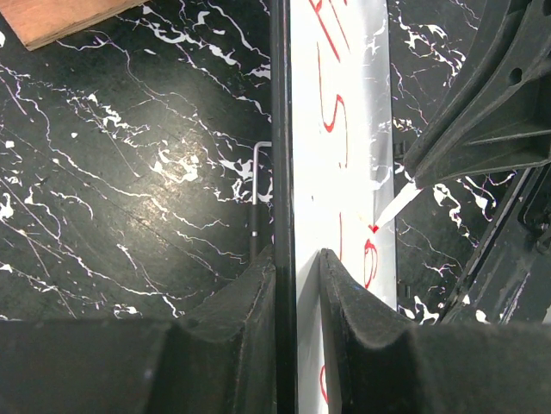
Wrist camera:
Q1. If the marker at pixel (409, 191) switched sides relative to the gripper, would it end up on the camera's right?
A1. no

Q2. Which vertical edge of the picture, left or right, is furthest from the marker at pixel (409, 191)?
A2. left

